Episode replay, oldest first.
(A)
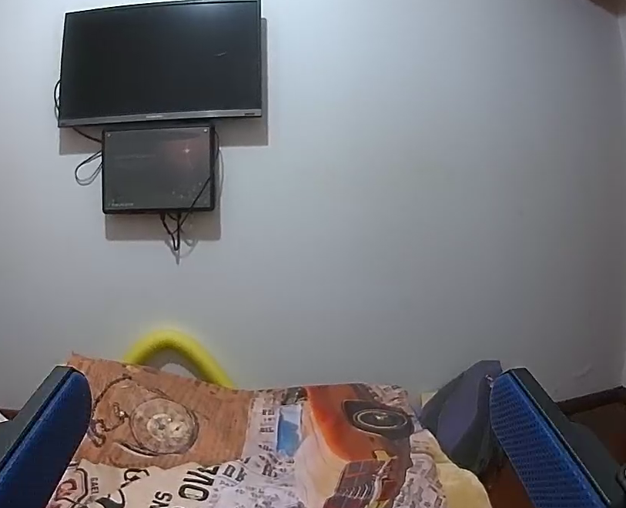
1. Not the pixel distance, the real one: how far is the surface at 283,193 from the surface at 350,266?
Approx. 0.35 m
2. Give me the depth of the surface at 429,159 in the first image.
Approx. 1.70 m
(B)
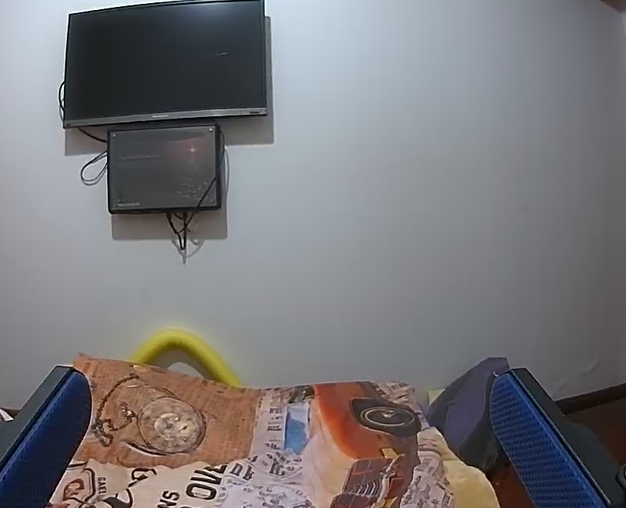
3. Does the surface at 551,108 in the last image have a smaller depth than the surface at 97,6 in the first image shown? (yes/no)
No
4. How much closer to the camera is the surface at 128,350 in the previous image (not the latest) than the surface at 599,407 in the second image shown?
0.27 m
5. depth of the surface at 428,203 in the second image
Approx. 1.70 m
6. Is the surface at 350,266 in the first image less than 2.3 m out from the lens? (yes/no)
Yes
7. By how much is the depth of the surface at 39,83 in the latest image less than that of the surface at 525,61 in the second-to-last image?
0.23 m
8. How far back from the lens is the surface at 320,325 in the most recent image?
Approx. 1.70 m
